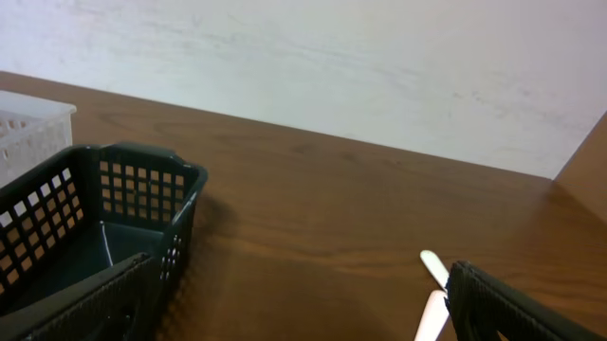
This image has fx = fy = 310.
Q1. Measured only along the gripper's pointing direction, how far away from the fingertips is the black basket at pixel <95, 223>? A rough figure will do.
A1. Around 0.18 meters

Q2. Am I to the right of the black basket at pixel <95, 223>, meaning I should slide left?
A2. Yes

